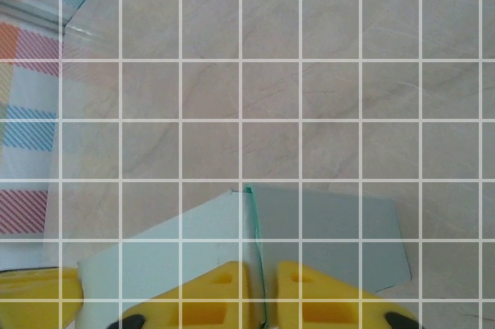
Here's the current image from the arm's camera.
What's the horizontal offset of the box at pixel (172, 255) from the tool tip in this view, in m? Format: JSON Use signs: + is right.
{"right_m": -0.033}
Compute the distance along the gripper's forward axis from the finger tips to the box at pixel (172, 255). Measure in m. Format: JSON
{"estimate_m": 0.022}
